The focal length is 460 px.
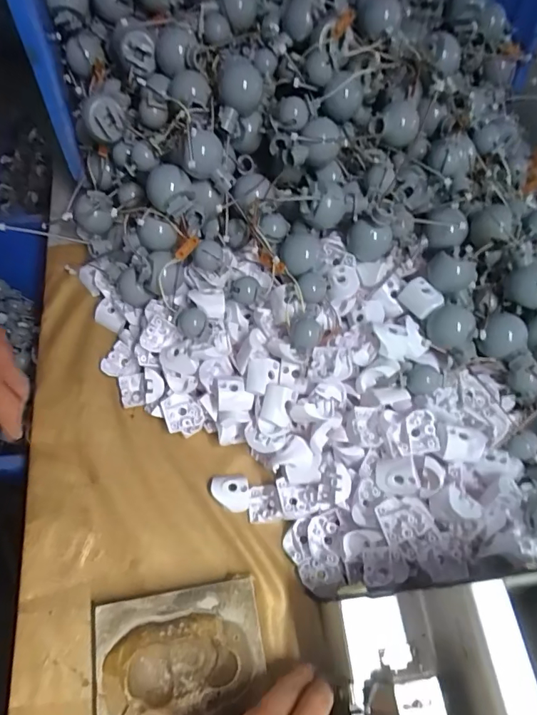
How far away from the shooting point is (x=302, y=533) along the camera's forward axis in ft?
1.210

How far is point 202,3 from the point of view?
0.483 m

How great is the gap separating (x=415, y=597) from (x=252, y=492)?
0.153m

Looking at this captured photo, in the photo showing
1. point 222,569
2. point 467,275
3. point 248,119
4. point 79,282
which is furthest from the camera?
point 79,282

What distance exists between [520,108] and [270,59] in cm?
29.2

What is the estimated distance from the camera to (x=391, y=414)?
0.362m

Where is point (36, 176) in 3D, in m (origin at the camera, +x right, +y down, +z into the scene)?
(-0.680, -0.520, 1.379)

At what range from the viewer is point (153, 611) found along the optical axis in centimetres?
31.9

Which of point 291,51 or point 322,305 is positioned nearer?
point 322,305

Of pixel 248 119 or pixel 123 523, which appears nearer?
pixel 123 523

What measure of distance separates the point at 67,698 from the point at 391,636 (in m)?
0.236

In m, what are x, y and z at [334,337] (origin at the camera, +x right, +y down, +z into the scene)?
(0.054, -0.015, 0.381)

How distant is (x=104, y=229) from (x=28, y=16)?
0.184m

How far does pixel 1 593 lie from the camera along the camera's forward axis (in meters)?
0.398

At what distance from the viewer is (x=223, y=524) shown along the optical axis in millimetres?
376

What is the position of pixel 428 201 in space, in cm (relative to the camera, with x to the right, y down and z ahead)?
(14.4, -13.9, 42.7)

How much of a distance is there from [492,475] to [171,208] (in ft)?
1.145

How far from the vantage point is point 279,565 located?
1.187ft

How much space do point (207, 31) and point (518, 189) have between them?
348 mm

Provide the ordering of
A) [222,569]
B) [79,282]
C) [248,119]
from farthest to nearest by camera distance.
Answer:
[79,282] > [248,119] > [222,569]

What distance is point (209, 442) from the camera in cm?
41.2

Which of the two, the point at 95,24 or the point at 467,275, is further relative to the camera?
the point at 95,24

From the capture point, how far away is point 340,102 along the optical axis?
43.6 cm
